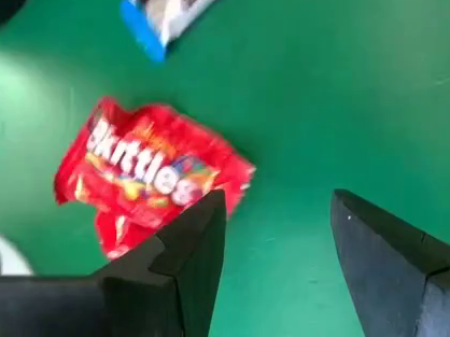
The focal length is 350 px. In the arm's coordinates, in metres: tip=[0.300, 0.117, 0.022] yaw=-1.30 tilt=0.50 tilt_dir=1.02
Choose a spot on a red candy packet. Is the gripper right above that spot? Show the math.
Red candy packet: at (146, 160)
Spot straight below the gripper: (304, 194)
Offset right in the image ≈ -0.062 m
Offset up in the image ≈ 0.014 m
Image right, in the arm's axes = (cos(yaw), sin(yaw)) = (cos(-1.30), sin(-1.30)) = (0.267, -0.964)
Image up, in the arm's axes = (-sin(yaw), cos(yaw)) = (0.964, 0.267)
Move = offset right × image right + offset up × image up = -0.062 × (0.267, -0.964) + 0.014 × (0.964, 0.267) = (-0.003, 0.064) m
New position = tip + move = (0.300, 0.117) + (-0.003, 0.064) = (0.297, 0.181) m
Length of the move = √((-0.003)² + 0.064²) = 0.064 m
Lined up (within 0.02 m)? 0.064 ≥ 0.02, so no
